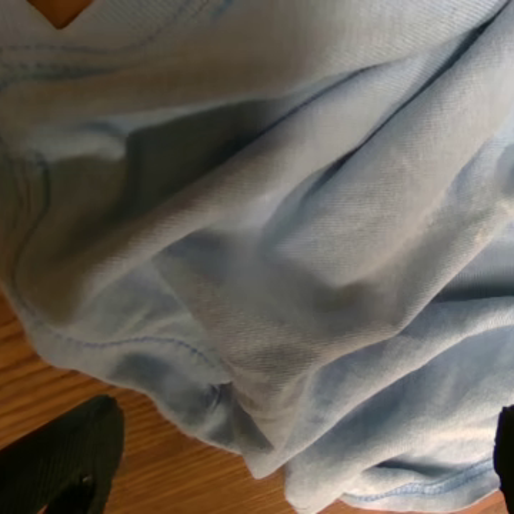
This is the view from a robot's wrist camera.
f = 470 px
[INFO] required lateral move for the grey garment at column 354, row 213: right
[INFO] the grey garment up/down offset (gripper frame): up 2 centimeters
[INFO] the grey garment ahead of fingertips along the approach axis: 6 centimeters
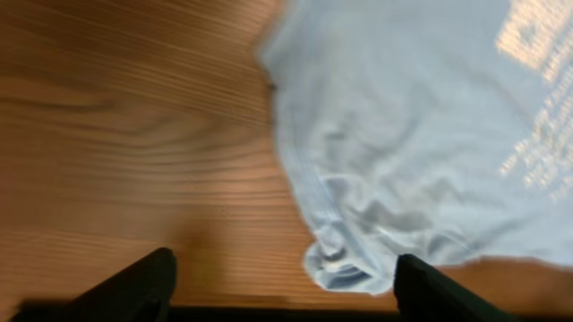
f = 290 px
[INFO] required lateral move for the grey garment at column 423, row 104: right
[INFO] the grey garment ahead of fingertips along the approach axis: 15 centimeters
